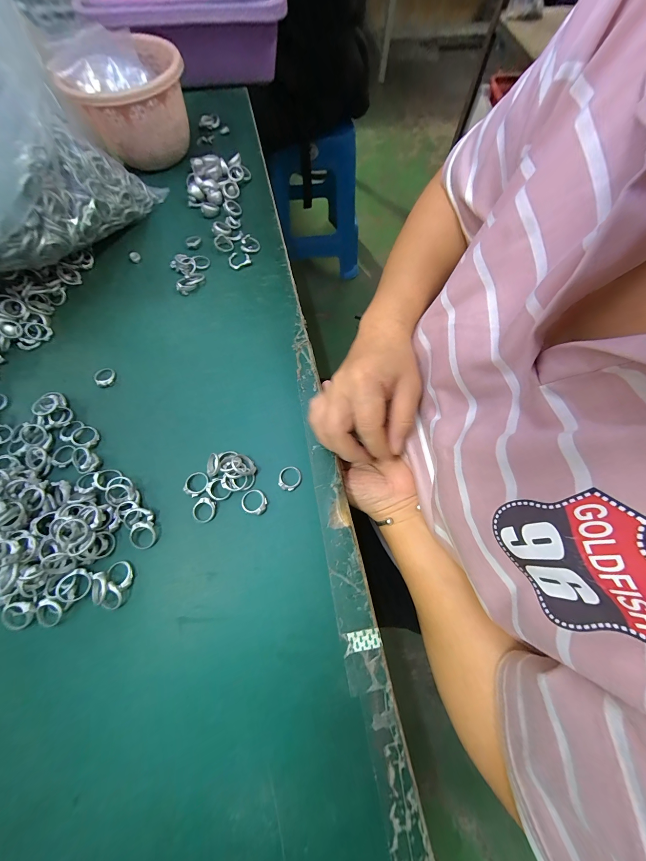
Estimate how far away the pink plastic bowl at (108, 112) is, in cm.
36.3
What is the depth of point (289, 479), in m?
0.249
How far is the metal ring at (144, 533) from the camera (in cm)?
23.5
